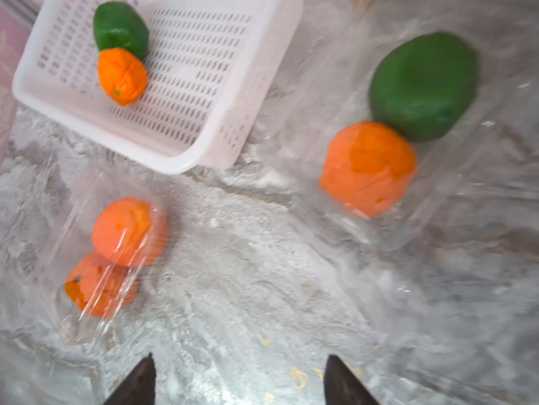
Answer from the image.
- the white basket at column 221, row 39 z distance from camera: 34.3 centimeters
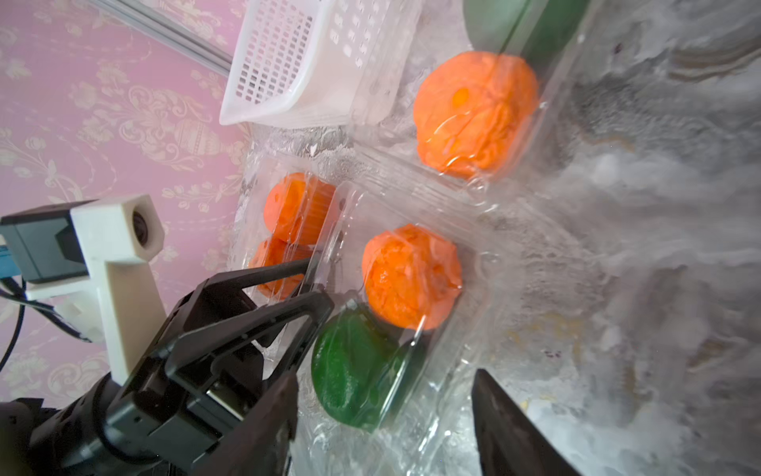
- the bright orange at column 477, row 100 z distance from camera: 13.3 centimeters
